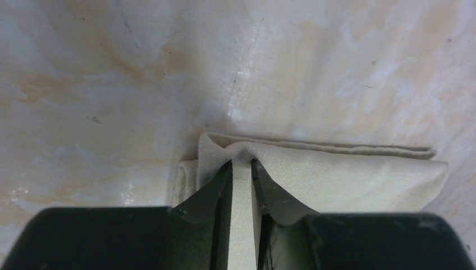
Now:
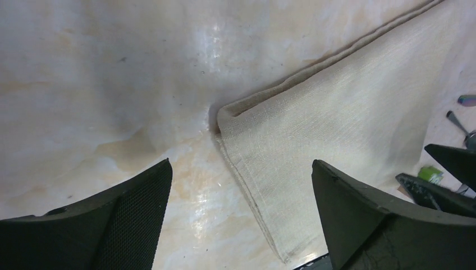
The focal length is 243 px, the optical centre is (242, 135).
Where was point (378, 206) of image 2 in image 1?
on the gripper
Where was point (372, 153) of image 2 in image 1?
hidden
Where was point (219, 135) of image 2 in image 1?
moved
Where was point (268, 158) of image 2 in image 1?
hidden
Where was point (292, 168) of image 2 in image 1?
hidden
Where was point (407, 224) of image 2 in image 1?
on the gripper
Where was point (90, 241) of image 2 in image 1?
on the gripper
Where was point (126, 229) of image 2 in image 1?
on the gripper
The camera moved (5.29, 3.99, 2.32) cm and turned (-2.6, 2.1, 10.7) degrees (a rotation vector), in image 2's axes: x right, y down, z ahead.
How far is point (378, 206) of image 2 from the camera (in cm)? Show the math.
In image 1: it moves with the camera, so can't triangulate
Estimated depth: about 7.9 cm
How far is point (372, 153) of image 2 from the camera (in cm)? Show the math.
In image 1: hidden, so can't triangulate
Estimated depth: about 30.7 cm
